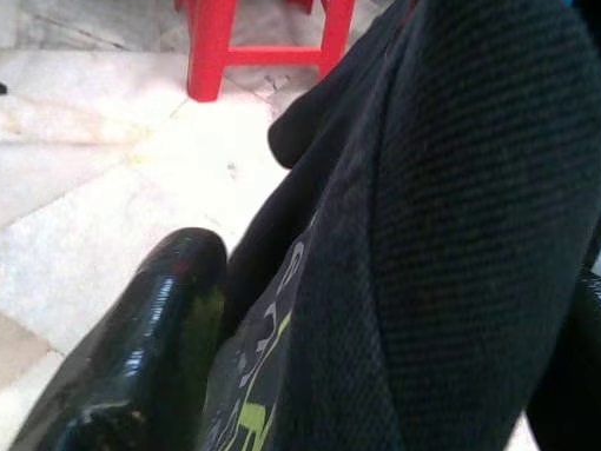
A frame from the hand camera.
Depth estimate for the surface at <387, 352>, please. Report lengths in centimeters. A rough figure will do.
6
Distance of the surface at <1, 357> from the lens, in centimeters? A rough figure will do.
69
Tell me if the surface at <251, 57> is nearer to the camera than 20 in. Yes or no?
no
